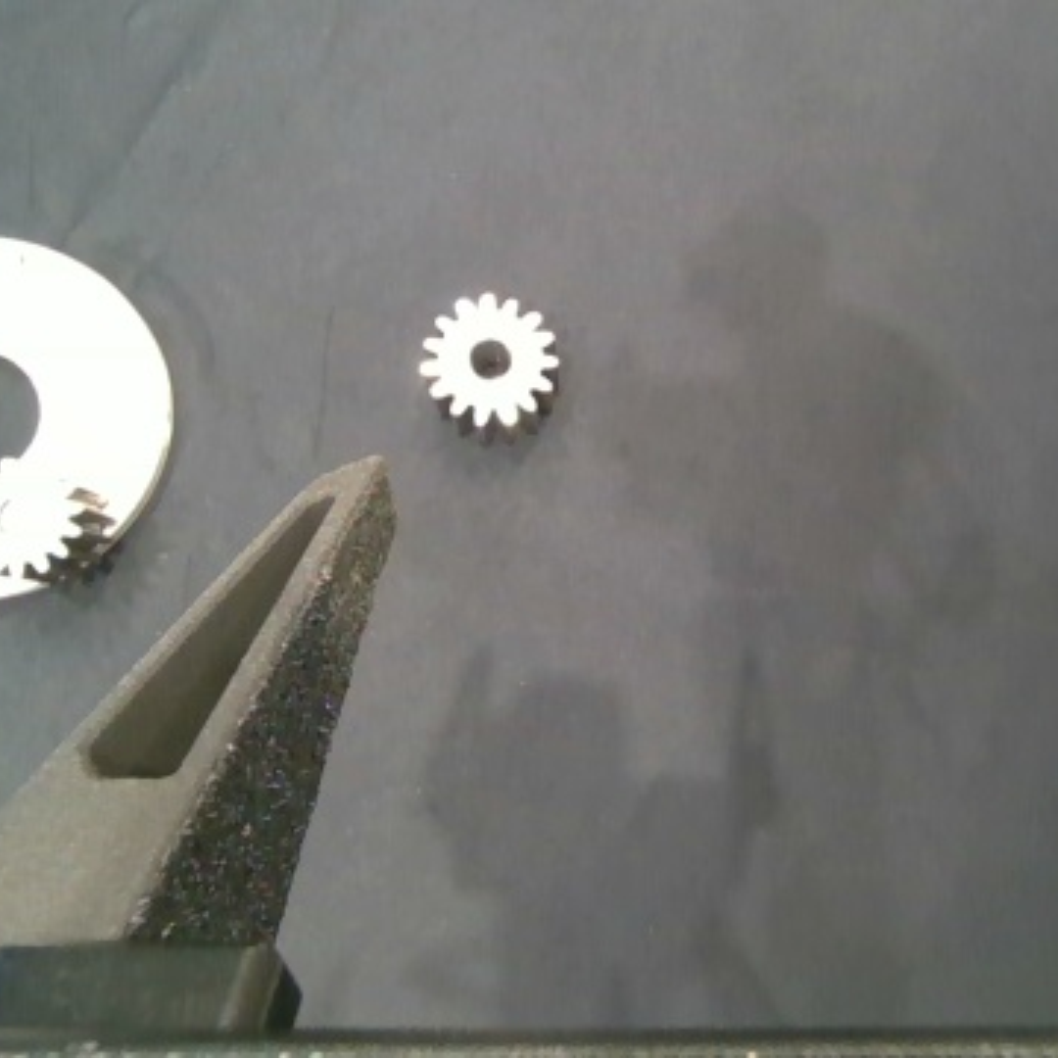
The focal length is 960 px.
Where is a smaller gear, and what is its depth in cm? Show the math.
Pixel: (489, 365)
Opposite edges: (489, 295), (489, 439)
Size in the image = 439 - 295 = 144 px
True size: about 5.3 cm
Depth = focal length * true size / size in the image = 960 * 5.3 / 144 = 35.3 cm
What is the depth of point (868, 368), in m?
0.403
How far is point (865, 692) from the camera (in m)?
0.386
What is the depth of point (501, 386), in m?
0.351
